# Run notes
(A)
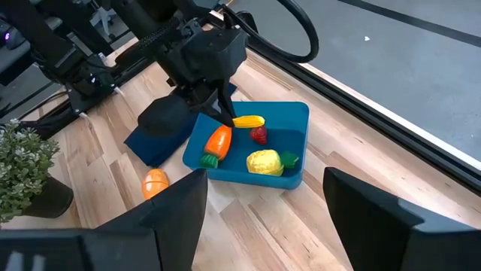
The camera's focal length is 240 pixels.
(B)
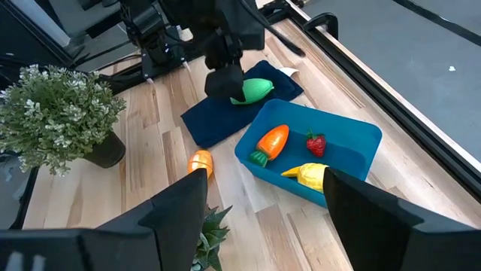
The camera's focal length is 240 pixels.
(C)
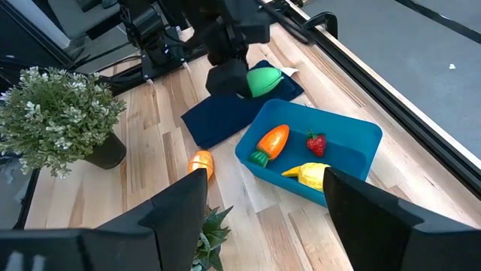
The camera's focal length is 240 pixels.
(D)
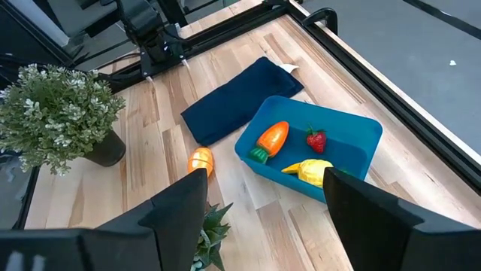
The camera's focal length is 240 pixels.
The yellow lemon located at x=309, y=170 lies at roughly 339mm from the camera.
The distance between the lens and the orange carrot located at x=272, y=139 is 403mm.
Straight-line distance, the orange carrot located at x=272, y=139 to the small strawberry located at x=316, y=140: 69mm.
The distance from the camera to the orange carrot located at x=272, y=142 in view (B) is 405mm.
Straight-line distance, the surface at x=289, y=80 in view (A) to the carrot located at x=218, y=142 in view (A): 198mm.
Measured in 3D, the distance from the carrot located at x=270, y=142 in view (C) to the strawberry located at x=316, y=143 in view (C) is 72mm.
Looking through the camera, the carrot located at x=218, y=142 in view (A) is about 419mm away.
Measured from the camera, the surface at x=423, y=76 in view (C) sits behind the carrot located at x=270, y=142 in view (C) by 1063mm.
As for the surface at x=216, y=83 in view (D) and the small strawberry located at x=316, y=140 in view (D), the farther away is the surface at x=216, y=83 in view (D).
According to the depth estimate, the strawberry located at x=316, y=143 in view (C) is 390mm from the camera.
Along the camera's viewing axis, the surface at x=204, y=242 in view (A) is 371mm out.
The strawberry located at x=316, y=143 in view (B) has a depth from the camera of 390mm.
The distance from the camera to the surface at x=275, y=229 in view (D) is 356mm.
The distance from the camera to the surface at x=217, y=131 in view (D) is 479mm.
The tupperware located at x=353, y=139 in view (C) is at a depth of 380mm.
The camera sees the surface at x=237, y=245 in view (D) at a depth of 356mm.
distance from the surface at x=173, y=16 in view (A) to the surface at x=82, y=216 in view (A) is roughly 418mm
